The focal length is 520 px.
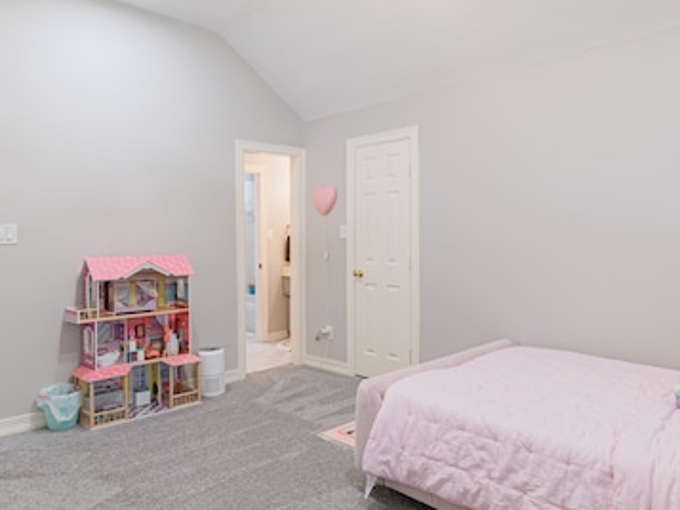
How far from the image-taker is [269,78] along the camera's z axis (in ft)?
15.6

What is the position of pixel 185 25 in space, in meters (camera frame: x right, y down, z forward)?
(-1.28, -1.89, 4.20)

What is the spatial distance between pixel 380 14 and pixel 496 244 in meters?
1.84

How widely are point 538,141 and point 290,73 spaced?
221 centimetres

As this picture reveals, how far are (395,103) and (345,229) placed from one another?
1.19 metres

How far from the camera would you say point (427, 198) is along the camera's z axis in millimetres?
4190

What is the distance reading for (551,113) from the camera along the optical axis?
3475mm

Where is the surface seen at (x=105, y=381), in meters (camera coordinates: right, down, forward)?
(-1.65, 0.89, 3.63)

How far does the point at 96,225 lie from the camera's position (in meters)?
3.74

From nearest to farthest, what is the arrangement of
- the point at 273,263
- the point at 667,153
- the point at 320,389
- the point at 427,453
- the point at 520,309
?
the point at 427,453
the point at 667,153
the point at 520,309
the point at 320,389
the point at 273,263

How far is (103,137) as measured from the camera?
375 cm

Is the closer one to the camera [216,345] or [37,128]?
[37,128]

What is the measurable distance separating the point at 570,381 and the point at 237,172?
312 centimetres

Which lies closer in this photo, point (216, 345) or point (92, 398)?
point (92, 398)

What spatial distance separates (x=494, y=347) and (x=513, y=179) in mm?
1177

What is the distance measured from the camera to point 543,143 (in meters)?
3.52

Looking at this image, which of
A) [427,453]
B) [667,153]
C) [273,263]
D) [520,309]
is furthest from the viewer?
[273,263]

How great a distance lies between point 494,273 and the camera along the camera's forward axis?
3.83 m

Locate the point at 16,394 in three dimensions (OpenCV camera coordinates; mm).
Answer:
(-2149, 925, 3406)

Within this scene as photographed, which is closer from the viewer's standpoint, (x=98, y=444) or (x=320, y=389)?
(x=98, y=444)

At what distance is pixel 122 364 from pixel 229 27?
283cm

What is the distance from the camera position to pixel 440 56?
3805 mm

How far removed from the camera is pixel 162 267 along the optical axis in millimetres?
3890
